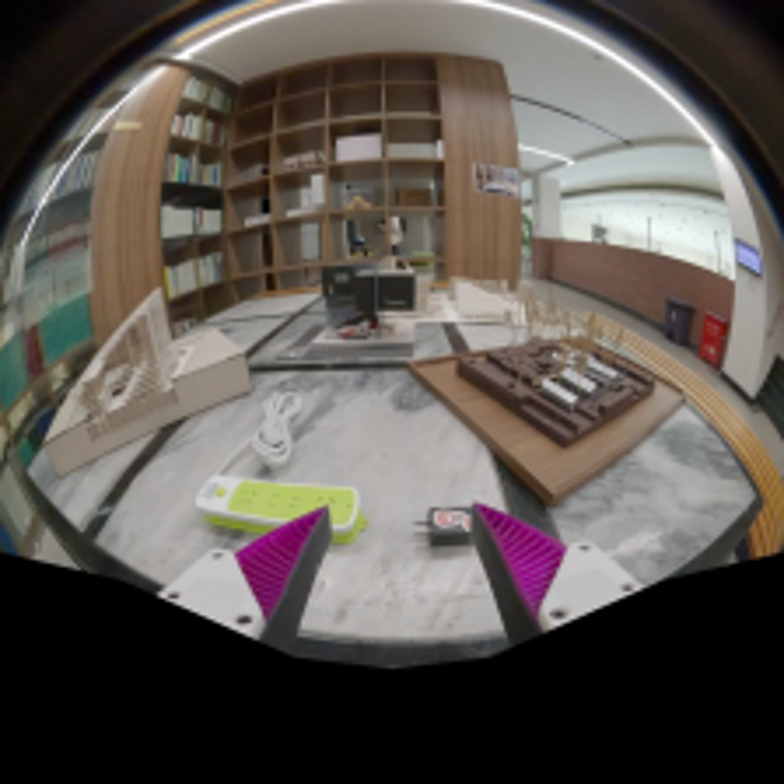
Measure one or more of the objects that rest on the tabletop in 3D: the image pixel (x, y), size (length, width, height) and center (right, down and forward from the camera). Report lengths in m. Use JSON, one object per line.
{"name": "green power strip", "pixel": [229, 502], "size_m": [0.202, 0.060, 0.032], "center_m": [-0.127, 0.133, 0.304]}

